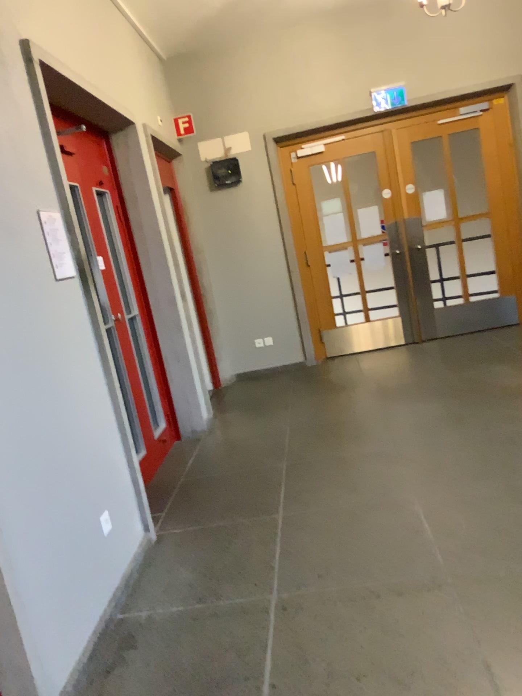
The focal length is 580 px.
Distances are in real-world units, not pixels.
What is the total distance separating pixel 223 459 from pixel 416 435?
4.30 feet

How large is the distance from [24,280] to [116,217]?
1.97 m

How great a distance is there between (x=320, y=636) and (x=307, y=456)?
1.73 m

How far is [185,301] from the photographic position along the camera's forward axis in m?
4.59

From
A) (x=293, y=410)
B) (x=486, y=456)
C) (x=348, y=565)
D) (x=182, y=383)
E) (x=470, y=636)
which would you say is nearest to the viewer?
(x=470, y=636)

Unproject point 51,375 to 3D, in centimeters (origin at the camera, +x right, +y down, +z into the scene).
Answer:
(-82, 14, 226)

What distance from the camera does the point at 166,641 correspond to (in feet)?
7.11

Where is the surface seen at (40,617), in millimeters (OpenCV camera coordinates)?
(-704, 890, 1850)

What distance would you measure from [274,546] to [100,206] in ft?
8.09

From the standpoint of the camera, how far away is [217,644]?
2.10m

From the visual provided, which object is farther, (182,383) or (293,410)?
(293,410)

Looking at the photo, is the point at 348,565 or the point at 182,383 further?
the point at 182,383

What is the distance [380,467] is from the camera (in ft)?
10.9

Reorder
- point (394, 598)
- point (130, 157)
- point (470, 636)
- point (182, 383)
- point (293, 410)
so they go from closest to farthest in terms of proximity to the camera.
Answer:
point (470, 636), point (394, 598), point (130, 157), point (182, 383), point (293, 410)

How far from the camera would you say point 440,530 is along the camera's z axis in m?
2.55

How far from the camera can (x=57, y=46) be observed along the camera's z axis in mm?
2969

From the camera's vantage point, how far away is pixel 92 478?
2.43 m

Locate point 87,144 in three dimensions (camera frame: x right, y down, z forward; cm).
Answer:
(-110, -125, 366)

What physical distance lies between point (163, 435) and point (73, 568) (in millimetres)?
2126

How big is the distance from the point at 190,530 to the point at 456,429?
5.86ft

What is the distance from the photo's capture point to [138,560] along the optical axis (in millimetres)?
2760

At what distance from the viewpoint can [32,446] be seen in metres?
2.01

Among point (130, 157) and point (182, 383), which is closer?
point (130, 157)
